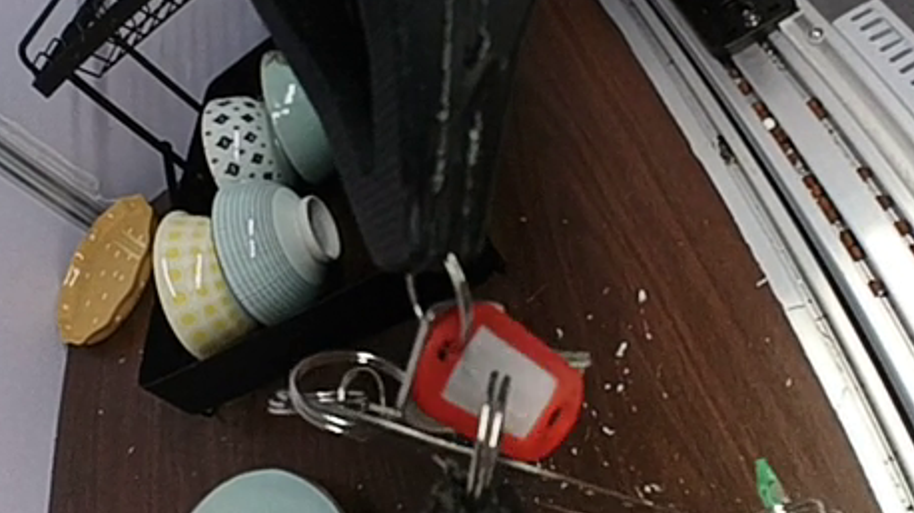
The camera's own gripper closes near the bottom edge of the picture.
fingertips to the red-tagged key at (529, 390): 25 mm
